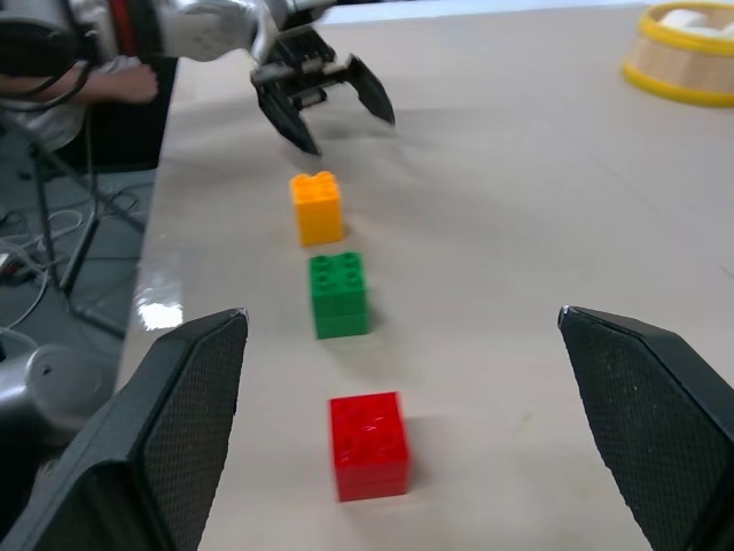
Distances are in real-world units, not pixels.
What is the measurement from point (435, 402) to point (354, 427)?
64mm

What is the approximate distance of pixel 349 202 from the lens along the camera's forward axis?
1.171 ft

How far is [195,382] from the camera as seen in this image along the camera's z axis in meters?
0.071

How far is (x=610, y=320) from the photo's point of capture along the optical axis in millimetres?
85

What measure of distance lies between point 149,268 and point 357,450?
21.3 cm

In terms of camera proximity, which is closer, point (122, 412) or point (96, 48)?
point (122, 412)

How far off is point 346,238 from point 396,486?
181 mm

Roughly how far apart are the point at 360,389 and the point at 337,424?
0.190 feet

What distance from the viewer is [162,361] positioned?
0.225 ft

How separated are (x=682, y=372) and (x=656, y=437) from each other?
0.011 meters

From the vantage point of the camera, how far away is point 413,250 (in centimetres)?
31.4

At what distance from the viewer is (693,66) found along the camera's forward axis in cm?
47.9

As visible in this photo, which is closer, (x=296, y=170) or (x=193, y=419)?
(x=193, y=419)

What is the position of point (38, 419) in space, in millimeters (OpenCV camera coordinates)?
(-269, 120, 371)

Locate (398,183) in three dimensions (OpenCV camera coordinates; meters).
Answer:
(0.029, -0.075, 0.375)

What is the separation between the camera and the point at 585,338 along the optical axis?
3.62 inches

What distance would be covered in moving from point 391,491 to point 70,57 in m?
0.360

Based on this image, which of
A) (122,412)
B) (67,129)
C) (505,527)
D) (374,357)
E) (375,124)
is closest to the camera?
(122,412)

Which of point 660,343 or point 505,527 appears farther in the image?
point 505,527

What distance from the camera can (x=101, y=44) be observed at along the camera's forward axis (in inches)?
13.55

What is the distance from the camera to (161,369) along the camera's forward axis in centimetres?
6.7

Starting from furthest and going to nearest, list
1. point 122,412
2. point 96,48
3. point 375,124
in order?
point 375,124, point 96,48, point 122,412

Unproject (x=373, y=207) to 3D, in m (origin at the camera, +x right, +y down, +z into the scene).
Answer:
(0.008, -0.052, 0.351)
